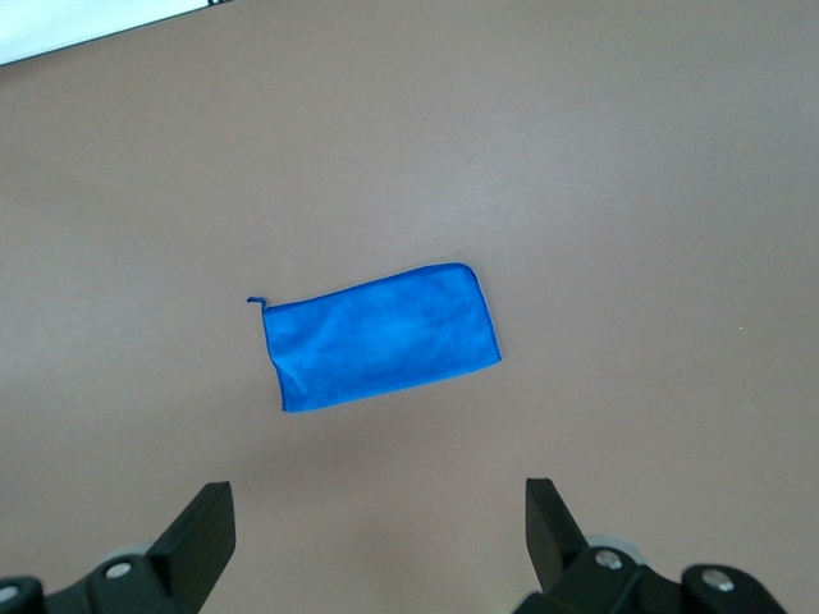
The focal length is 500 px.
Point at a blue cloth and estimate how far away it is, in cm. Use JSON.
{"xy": [407, 329], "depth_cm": 65.8}
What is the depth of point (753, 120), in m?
0.629
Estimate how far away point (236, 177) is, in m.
0.652
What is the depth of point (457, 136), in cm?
64.1
